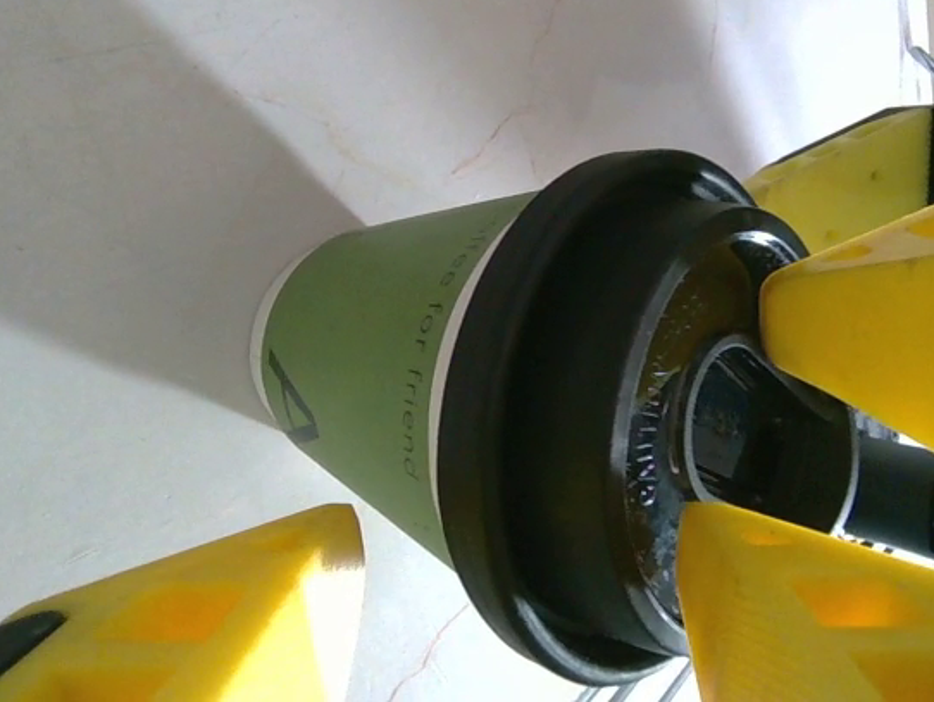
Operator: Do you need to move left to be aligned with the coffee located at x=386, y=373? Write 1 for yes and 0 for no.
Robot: 1
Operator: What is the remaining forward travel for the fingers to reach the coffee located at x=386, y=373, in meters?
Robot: 0.029
